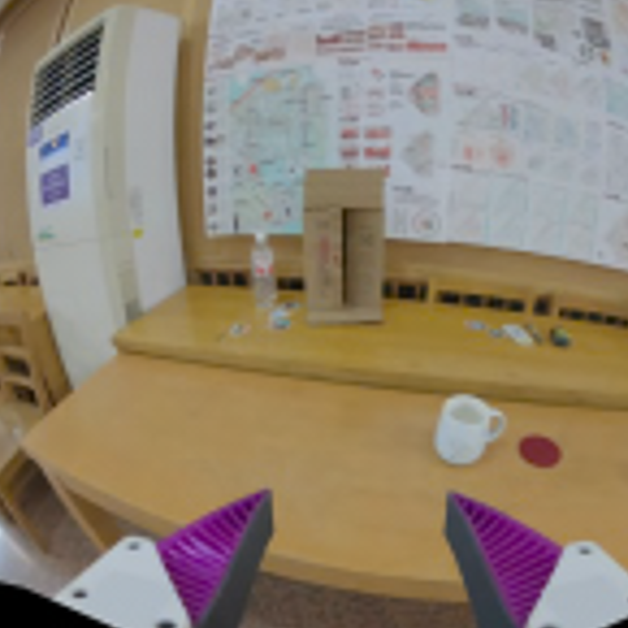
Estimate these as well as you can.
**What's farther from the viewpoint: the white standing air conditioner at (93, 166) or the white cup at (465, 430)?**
The white standing air conditioner, I'd say.

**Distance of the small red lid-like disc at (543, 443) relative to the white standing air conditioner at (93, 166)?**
It comes to 135 centimetres.

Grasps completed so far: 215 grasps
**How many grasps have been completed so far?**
So far, 215 grasps have been completed.

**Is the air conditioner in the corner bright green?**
No, it's white.

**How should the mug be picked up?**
Gently, by its handle, keeping it upright.

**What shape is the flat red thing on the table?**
Round

